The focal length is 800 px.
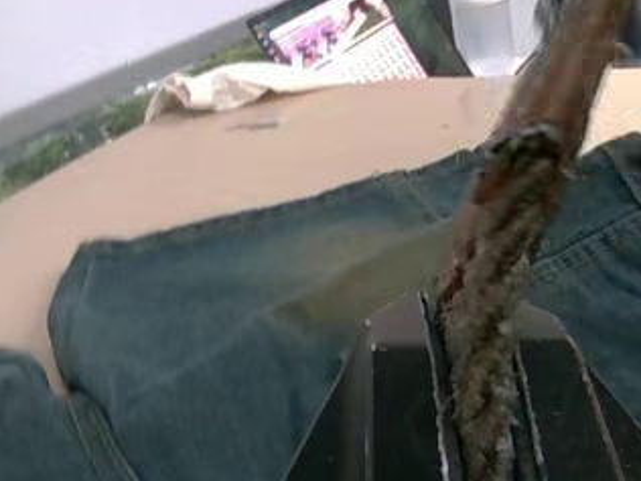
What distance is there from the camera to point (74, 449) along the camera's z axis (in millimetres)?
295

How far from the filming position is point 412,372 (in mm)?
69

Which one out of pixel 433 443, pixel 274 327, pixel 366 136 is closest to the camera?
pixel 433 443

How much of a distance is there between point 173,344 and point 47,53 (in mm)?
613

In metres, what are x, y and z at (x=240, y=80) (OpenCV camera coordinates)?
(-0.072, -0.145, 0.739)

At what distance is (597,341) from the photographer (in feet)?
0.967

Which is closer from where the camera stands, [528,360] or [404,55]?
[528,360]

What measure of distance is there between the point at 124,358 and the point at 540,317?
289 mm

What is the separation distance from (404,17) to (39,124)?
20.21 inches

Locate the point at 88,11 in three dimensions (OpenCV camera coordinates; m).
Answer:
(-0.256, -0.253, 0.909)

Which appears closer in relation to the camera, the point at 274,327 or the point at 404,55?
the point at 274,327

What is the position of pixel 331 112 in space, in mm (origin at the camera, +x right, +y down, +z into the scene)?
(10, -106, 668)

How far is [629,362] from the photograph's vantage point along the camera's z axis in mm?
283

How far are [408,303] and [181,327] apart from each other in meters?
0.294

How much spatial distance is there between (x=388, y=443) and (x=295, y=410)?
0.234m

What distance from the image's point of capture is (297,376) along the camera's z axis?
0.309m

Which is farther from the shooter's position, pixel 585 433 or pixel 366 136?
pixel 366 136

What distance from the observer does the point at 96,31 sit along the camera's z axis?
0.915m

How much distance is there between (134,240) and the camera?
0.474m

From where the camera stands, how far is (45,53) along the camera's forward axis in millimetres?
864

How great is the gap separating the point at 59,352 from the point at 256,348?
0.327ft

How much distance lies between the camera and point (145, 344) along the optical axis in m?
0.351

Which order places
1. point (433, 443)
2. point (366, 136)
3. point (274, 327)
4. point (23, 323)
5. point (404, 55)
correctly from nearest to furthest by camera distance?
point (433, 443) < point (274, 327) < point (23, 323) < point (366, 136) < point (404, 55)
